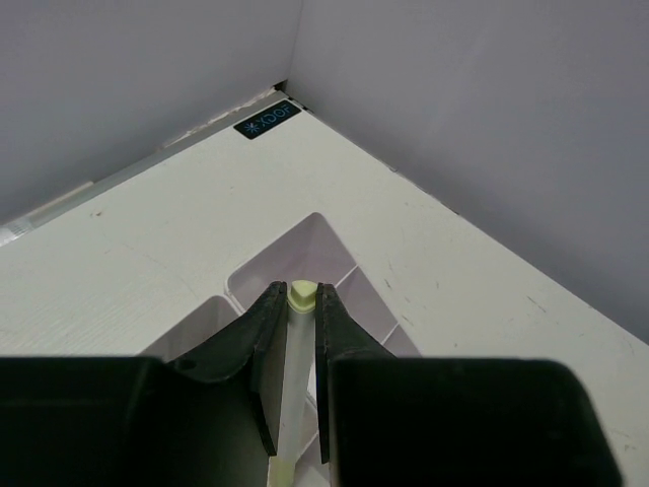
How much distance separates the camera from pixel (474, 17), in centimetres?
43.6 centimetres
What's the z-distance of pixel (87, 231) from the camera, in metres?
0.390 metres
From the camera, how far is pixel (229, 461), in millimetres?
64 millimetres
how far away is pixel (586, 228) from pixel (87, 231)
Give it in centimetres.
56.6 centimetres
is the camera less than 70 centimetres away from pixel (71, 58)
yes
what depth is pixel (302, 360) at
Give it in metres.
0.162 metres
